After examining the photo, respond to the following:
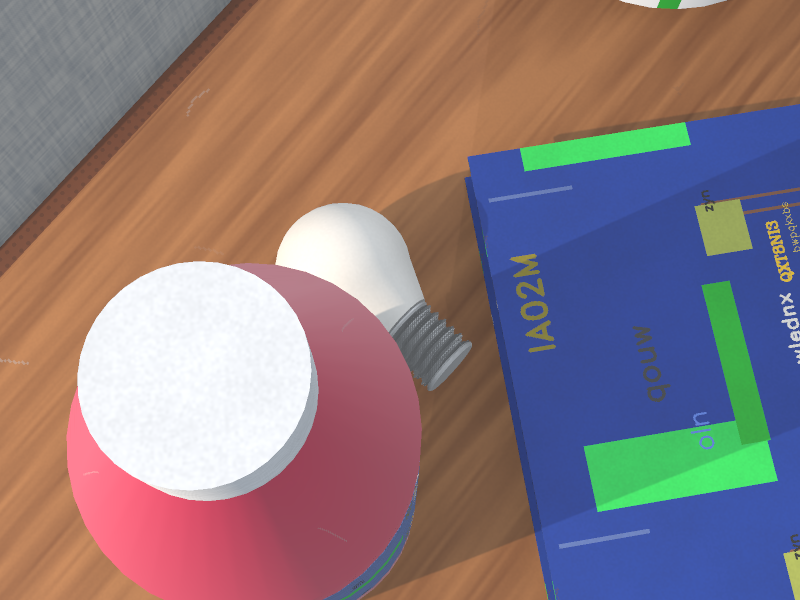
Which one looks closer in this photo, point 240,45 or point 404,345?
point 404,345

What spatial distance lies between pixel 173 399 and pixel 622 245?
0.588ft

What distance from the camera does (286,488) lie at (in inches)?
6.41

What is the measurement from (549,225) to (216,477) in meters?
0.175

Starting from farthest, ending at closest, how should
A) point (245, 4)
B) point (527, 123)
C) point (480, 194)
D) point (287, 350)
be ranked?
point (245, 4)
point (527, 123)
point (480, 194)
point (287, 350)

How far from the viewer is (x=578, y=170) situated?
30.4 centimetres

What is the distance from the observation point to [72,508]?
11.63 inches

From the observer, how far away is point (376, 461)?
17.8 cm

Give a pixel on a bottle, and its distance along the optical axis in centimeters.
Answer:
(232,421), 14.3 centimeters

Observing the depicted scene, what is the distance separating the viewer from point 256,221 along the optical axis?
0.317 meters

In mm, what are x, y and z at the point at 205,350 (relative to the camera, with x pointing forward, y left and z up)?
(146, 25, -7)

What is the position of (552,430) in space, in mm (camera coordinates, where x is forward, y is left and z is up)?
(285, -38, -33)

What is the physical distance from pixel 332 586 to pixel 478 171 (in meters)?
0.149

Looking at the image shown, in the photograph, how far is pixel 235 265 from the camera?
198mm

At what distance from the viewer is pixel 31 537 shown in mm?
293

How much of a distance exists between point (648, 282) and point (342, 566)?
144mm

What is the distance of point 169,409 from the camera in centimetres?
14.4

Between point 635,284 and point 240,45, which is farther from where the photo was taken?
point 240,45
